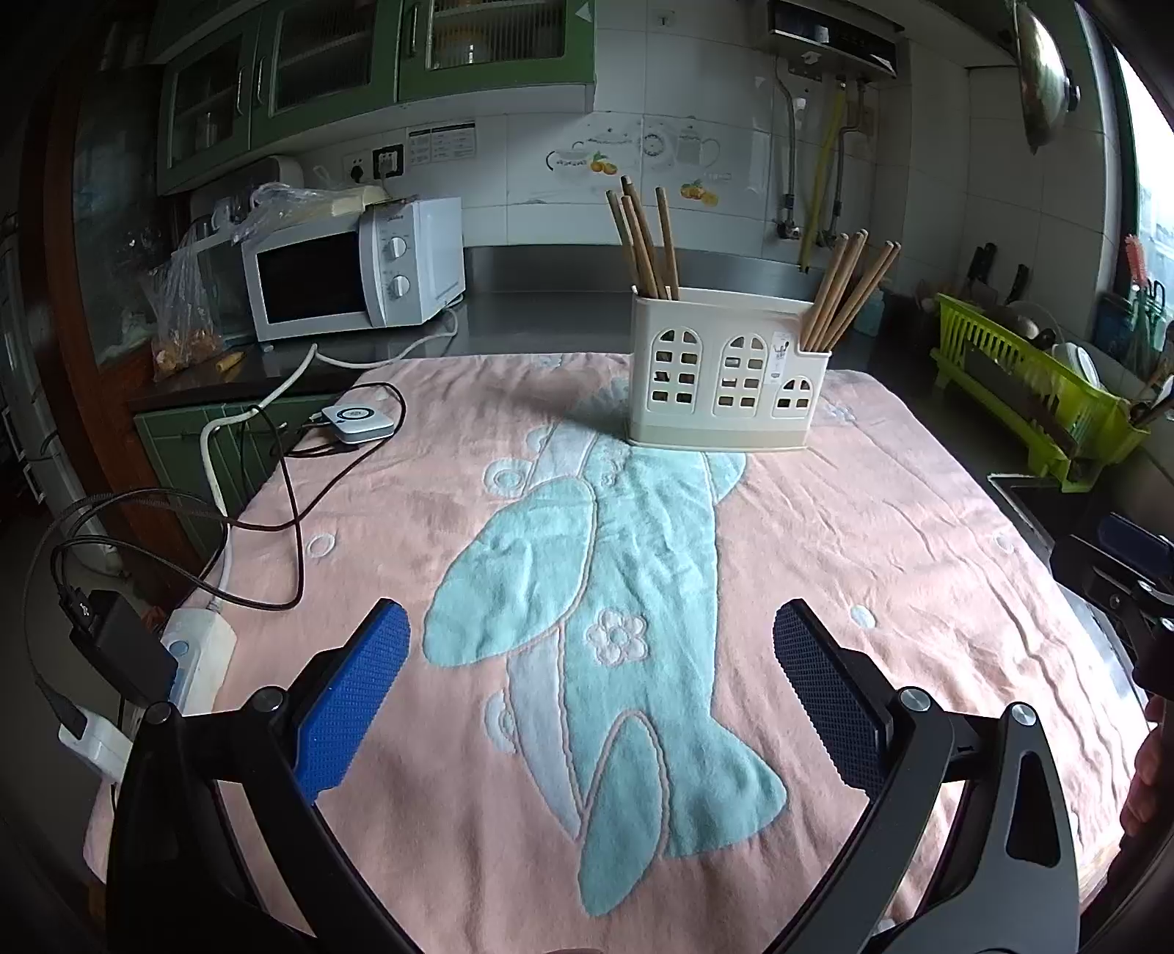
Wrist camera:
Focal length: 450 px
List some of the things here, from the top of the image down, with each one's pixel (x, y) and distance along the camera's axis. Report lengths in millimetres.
clear plastic bag: [276, 205]; 631 mm
wooden chopstick: [848, 264]; 288 mm
white microwave oven: [383, 265]; 708 mm
wooden chopstick: [868, 285]; 313 mm
wooden chopstick: [647, 286]; 350 mm
small white electronic device: [352, 423]; 416 mm

